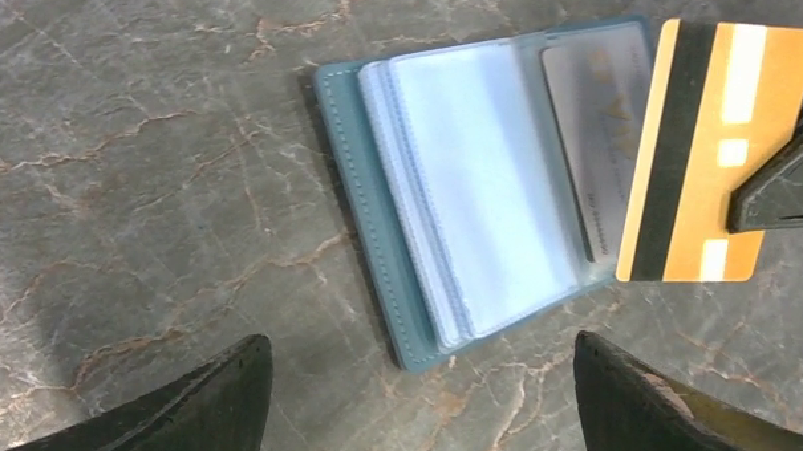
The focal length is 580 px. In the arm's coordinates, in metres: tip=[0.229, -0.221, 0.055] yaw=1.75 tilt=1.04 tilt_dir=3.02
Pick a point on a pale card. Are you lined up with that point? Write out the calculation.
Pale card: pixel (597, 129)
Where the gripper would land if lowered straight down: (359, 343)
Error right in the picture ≈ 0.094 m
Error up in the picture ≈ 0.083 m
Picture right, in the arm's axes = (cos(yaw), sin(yaw)) = (cos(1.75), sin(1.75)) = (-0.178, 0.984)
Picture up, in the arm's axes = (-sin(yaw), cos(yaw)) = (-0.984, -0.178)
Move = error right * picture right + error up * picture up = 0.094 * (-0.178, 0.984) + 0.083 * (-0.984, -0.178) = (-0.098, 0.078) m
New position = tip + move = (0.229, -0.221) + (-0.098, 0.078) = (0.131, -0.143) m
Distance to move = sqrt((-0.098)^2 + 0.078^2) = 0.125 m
Lined up (within 0.02 m)? 0.125 >= 0.02, so no
